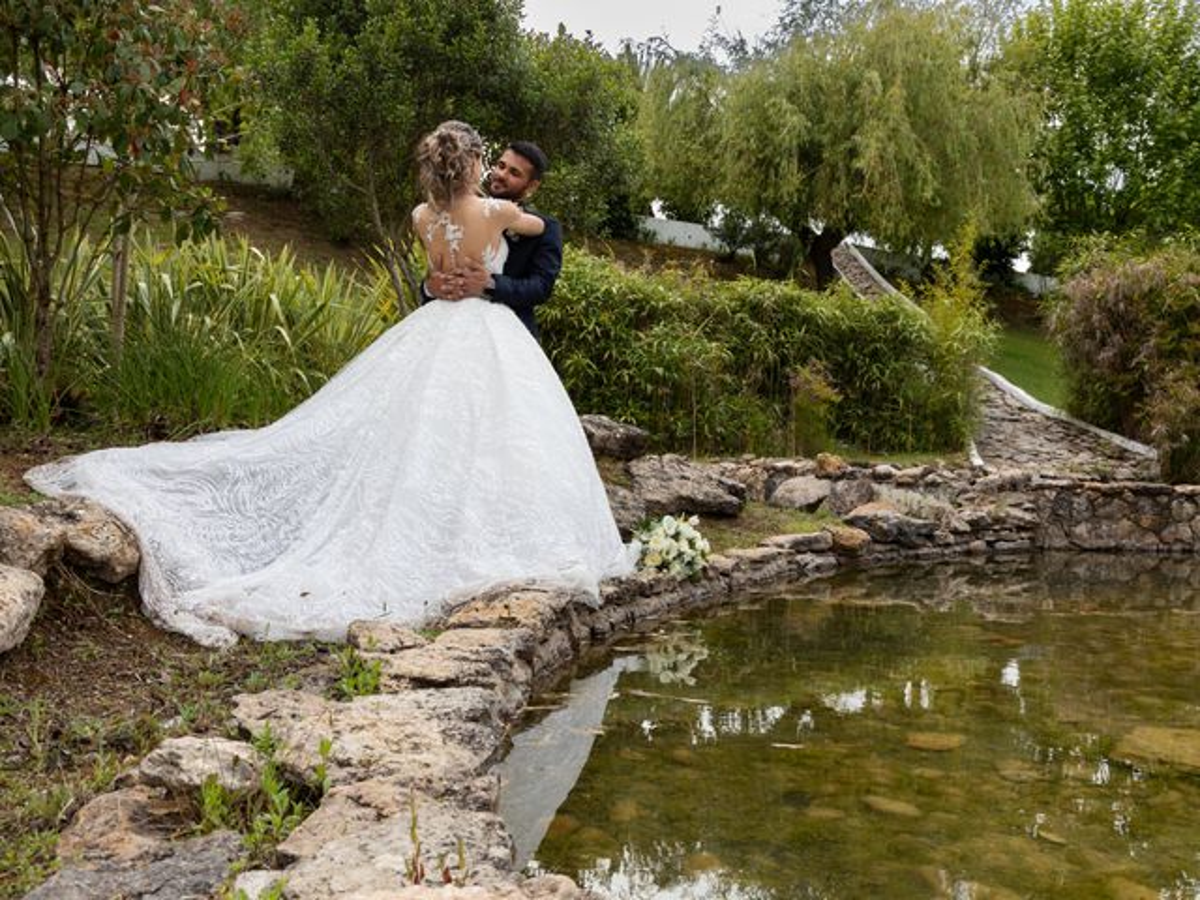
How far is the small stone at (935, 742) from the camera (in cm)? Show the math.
Edges: (906, 741), (964, 741)
True size ≈ 19.8 cm
Size in the image = 964 - 906 = 58 px
Focal length ≈ 1110 px
Distance = focal length · true size / size in the image = 1110 · 19.8 / 58 = 378.9 cm
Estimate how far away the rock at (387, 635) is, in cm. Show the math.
Edges: (347, 635), (427, 639)
True size ≈ 26.8 cm
Size in the image = √((427 - 347)² + (639 - 635)²) = 80 px
Distance = focal length · true size / size in the image = 1110 · 26.8 / 80 = 371.9 cm
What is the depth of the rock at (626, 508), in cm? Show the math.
Edges: (606, 482), (626, 541)
True size ≈ 37.7 cm
Size in the image = √((626 - 606)² + (541 - 482)²) = 62 px
Distance = focal length · true size / size in the image = 1110 · 37.7 / 62 = 675.0 cm
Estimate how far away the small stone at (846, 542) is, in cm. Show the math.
Edges: (831, 540), (871, 540)
True size ≈ 28.8 cm
Size in the image = 871 - 831 = 40 px
Distance = focal length · true size / size in the image = 1110 · 28.8 / 40 = 799.2 cm
